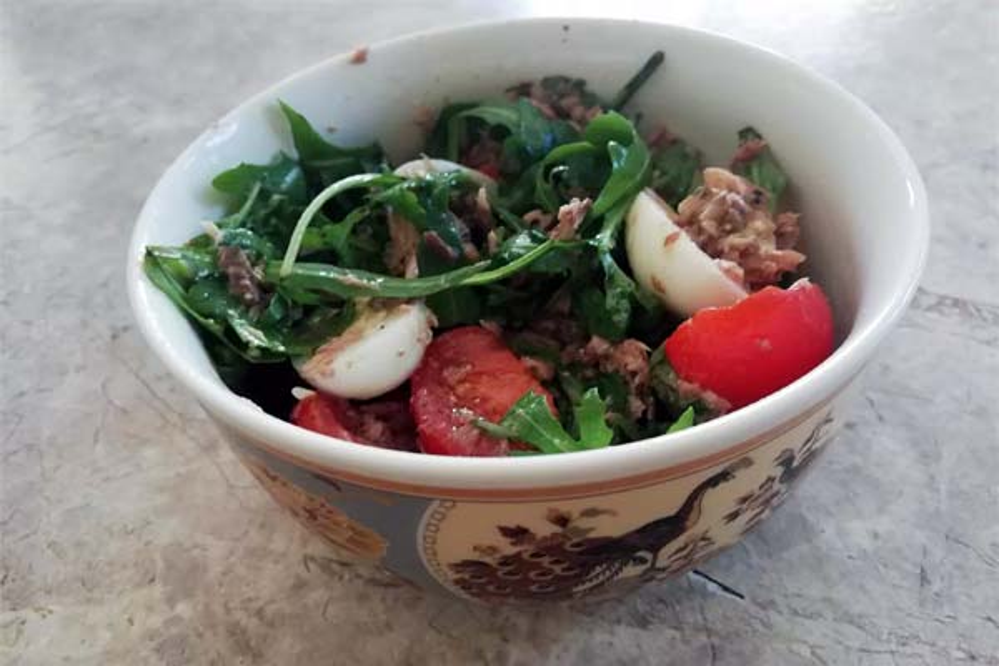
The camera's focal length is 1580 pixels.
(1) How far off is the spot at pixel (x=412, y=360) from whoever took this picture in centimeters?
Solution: 33.6 centimetres.
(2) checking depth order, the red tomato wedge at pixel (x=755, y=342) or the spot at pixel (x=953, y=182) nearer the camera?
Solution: The red tomato wedge at pixel (x=755, y=342).
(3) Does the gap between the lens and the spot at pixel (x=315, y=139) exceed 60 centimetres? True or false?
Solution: False.
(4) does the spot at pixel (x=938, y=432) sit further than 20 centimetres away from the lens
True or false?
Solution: True.
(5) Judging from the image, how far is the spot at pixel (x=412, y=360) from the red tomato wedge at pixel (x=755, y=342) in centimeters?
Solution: 7.3 centimetres.
